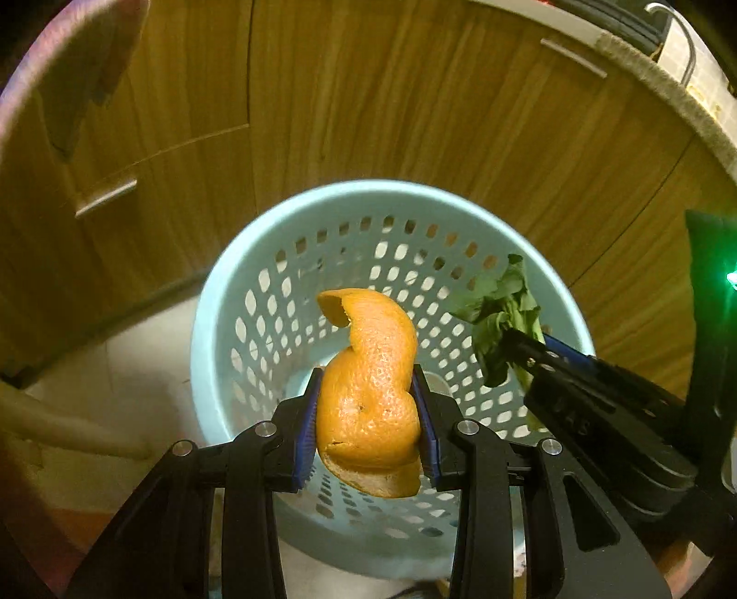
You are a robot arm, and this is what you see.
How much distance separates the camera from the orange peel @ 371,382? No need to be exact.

around 4 inches

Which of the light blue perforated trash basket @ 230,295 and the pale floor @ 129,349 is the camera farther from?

the pale floor

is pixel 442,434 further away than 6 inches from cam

no

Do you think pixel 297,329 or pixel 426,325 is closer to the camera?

pixel 297,329

